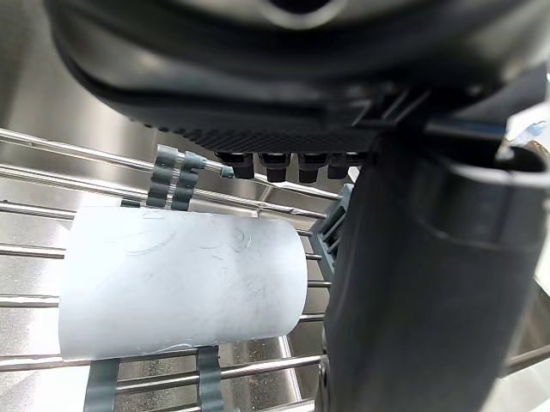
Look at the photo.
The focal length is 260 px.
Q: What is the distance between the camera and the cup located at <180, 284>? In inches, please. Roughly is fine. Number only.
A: 4
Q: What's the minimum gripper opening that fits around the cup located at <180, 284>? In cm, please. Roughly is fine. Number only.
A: 6
